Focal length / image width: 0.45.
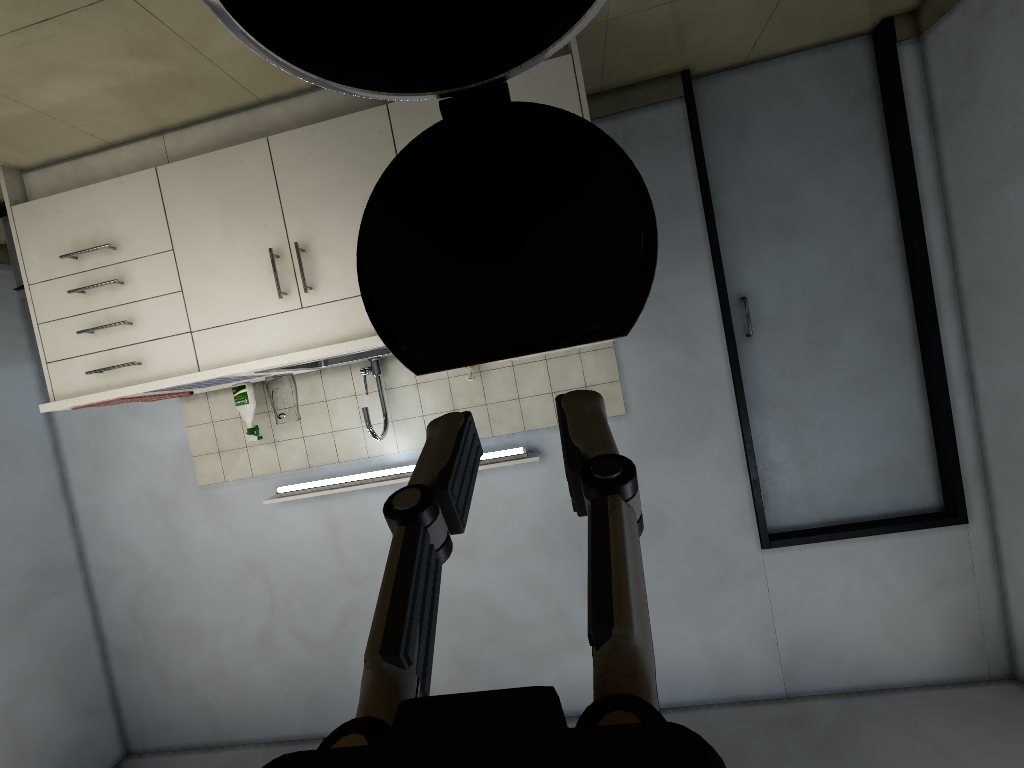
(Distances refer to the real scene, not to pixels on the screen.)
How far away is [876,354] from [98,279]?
3.038 meters

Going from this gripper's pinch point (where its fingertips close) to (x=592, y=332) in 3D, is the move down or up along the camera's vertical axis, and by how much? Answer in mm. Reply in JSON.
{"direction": "up", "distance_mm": 38}

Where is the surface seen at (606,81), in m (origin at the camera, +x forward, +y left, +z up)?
(1.930, -0.383, 1.225)

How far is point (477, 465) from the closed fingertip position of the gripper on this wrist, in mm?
14

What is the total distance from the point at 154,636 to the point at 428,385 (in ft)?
6.445

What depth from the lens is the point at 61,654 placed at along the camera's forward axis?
230.5 cm

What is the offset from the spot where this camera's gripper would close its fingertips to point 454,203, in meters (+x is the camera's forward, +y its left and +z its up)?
(0.053, 0.023, 0.088)

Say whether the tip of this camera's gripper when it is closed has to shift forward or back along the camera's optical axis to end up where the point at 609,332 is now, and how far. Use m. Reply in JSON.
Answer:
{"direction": "forward", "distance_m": 0.046}

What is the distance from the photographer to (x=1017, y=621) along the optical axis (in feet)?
6.205

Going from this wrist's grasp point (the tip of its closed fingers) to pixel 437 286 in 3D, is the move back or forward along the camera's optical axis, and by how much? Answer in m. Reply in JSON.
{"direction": "forward", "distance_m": 0.052}

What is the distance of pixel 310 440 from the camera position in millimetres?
2264

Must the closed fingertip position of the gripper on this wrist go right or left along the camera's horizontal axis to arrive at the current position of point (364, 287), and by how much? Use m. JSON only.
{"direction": "left", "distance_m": 0.060}

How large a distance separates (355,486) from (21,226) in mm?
1550

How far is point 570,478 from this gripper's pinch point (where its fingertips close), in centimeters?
2.4

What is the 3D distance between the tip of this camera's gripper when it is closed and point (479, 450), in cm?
1.7

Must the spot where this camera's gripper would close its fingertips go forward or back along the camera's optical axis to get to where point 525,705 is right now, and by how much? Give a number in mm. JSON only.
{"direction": "back", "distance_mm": 72}

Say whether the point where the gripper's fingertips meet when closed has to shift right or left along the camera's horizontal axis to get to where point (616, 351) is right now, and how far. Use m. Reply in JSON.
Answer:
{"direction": "right", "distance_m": 0.453}

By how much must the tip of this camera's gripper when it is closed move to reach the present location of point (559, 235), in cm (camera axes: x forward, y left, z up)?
(4.6, -1.6, 7.3)

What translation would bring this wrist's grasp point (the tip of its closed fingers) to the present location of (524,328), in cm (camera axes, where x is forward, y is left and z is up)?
(4.5, -0.3, 3.9)

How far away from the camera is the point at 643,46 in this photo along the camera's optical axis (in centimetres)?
174.6
